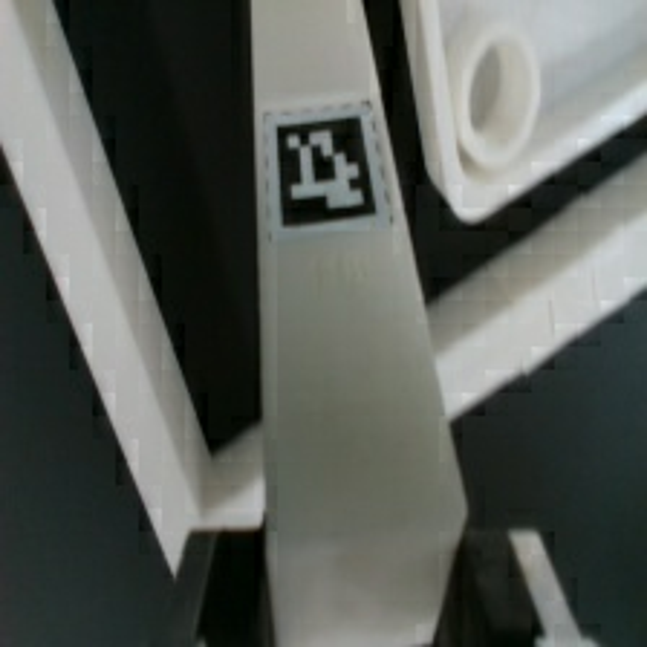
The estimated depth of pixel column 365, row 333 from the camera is 84 millimeters.
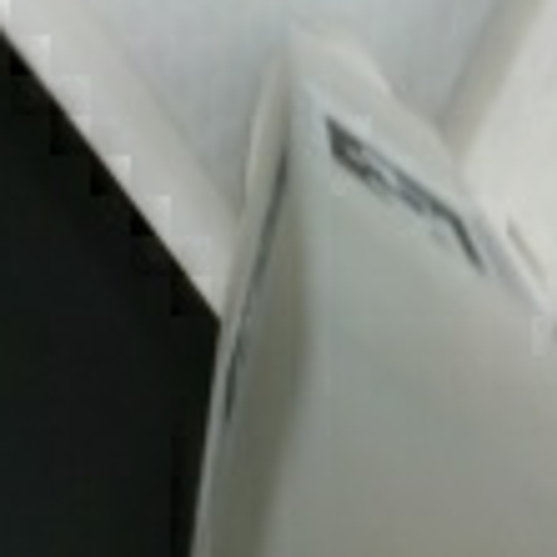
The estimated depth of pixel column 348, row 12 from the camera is 180 millimeters.
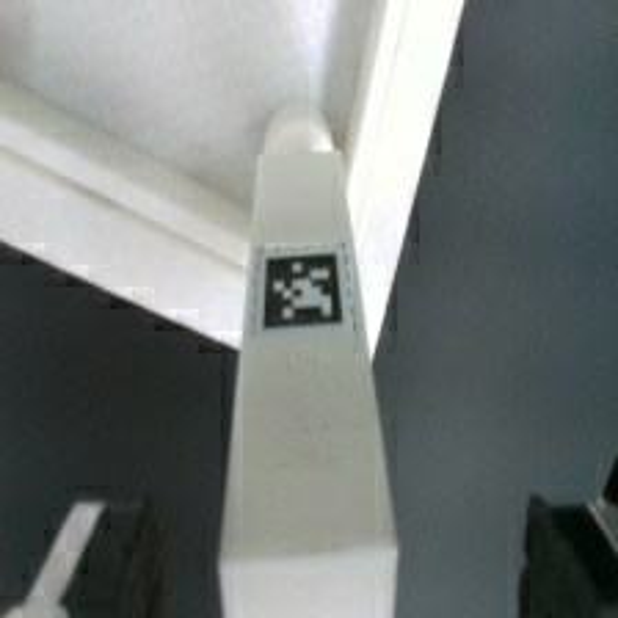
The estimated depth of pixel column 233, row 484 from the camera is 81 millimeters.
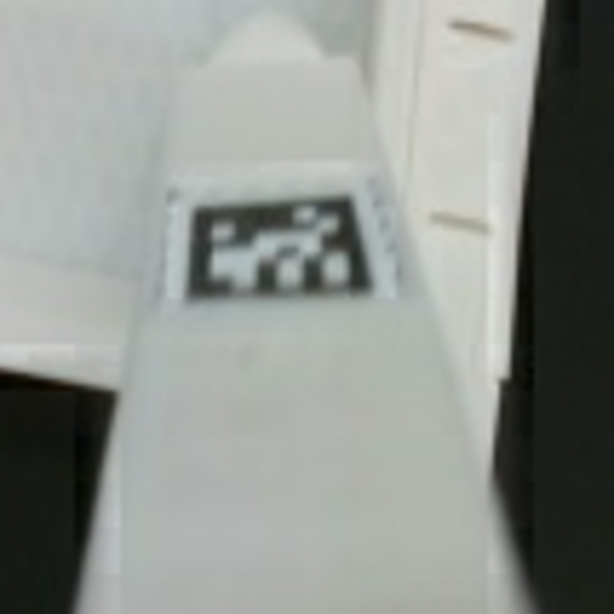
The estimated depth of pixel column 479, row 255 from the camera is 168 millimeters.
